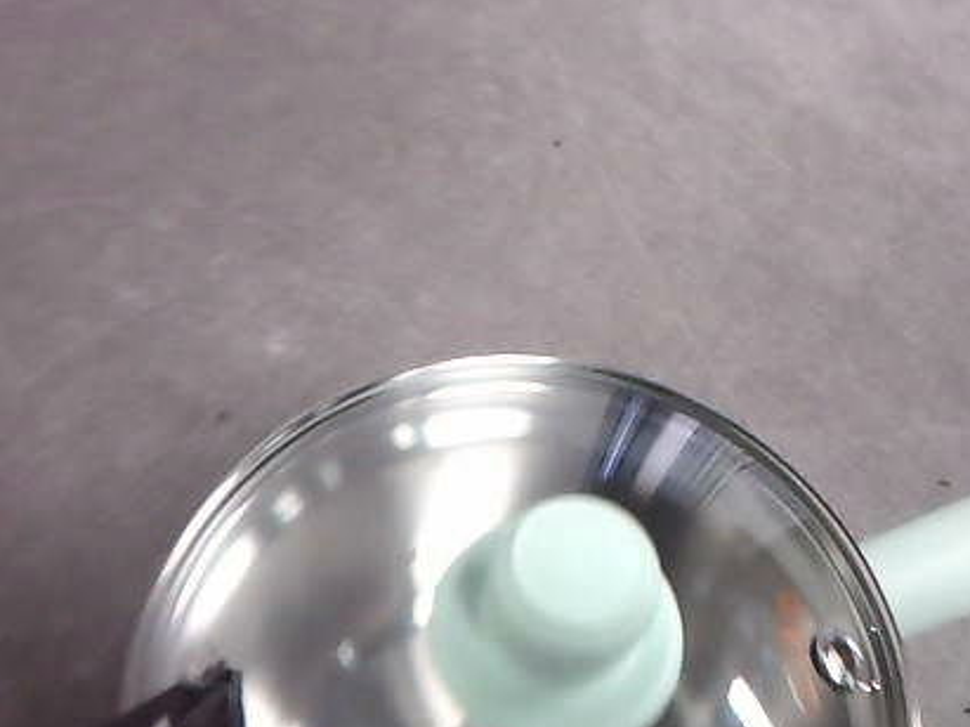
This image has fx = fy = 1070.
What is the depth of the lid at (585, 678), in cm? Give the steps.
Real span ~ 15.7 cm
Opposite edges: (128, 678), (900, 678)
Span in the image = 900 - 128 = 772 px
Depth = focal length * real span / span in the image = 1070 * 15.7 / 772 = 21.8 cm
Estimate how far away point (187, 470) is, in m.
0.39
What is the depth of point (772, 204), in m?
0.54
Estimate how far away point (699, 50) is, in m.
0.61
